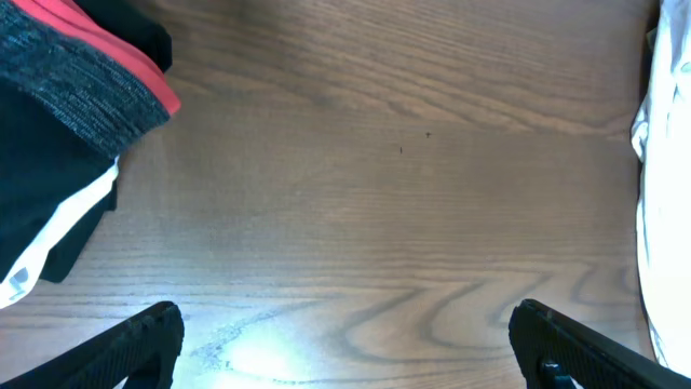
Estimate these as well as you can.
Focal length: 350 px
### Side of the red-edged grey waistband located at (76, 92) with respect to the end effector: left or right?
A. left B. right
A

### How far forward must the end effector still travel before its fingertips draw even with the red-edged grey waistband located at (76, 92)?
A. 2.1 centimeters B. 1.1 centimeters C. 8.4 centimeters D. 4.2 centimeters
C

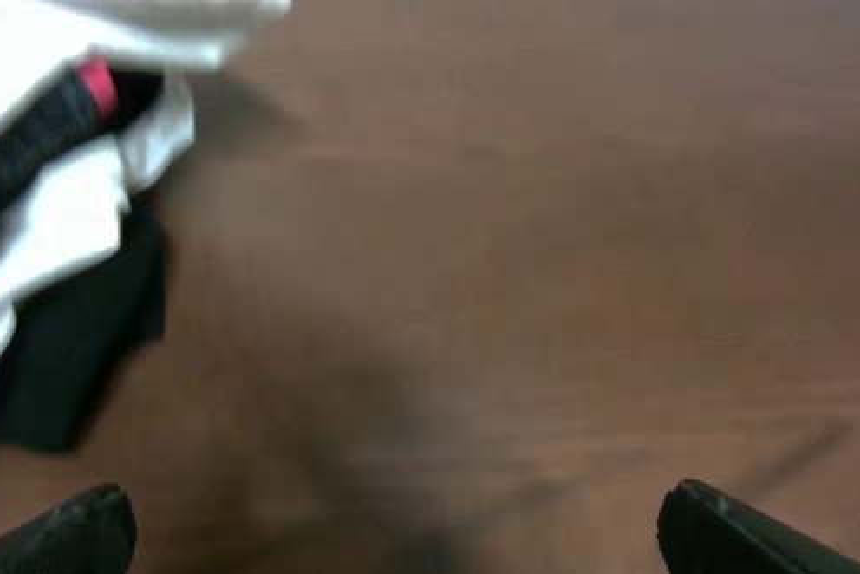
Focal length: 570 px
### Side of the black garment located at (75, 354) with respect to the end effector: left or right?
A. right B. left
B

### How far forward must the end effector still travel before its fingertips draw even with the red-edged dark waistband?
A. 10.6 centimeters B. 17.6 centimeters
A

